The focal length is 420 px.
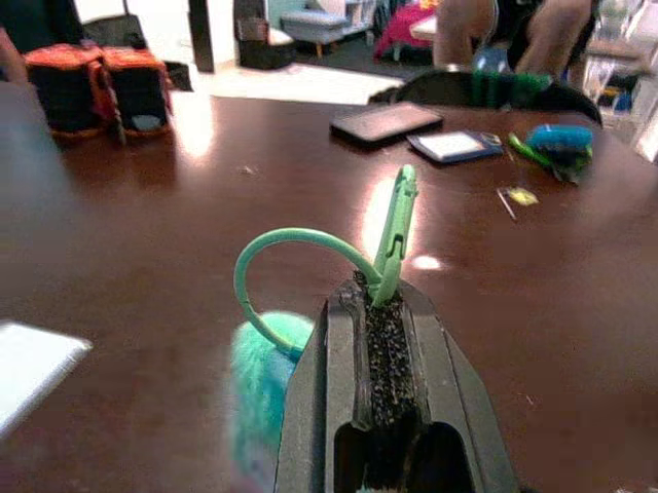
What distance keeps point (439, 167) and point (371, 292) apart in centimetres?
43.6

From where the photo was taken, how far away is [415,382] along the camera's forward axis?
74mm

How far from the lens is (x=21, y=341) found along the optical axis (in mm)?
252

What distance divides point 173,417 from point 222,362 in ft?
0.134

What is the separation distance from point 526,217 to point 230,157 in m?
0.329

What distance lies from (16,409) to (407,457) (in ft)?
0.752

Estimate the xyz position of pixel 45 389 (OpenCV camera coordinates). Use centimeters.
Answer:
(-15.1, 7.7, 22.5)

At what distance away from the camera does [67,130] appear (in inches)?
20.23

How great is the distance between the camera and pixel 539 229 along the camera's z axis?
388 millimetres

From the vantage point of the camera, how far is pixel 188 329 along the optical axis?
266 mm

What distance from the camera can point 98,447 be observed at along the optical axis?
201 mm

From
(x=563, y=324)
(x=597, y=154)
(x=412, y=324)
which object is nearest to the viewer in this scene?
(x=412, y=324)

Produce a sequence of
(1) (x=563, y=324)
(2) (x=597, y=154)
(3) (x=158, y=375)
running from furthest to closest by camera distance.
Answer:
(2) (x=597, y=154) > (1) (x=563, y=324) > (3) (x=158, y=375)

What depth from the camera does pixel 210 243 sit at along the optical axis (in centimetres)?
34.6

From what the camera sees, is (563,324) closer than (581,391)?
No

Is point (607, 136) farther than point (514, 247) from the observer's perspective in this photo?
Yes

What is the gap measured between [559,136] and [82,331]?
0.520 m

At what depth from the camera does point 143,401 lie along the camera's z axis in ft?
0.730

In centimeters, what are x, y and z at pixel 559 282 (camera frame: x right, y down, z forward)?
(18.0, 2.8, 32.2)

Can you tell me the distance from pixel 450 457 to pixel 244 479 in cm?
15.6

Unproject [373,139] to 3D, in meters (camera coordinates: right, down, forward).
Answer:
(0.059, -0.137, 0.535)

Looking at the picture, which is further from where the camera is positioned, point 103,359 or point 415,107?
point 415,107

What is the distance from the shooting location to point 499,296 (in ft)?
1.005
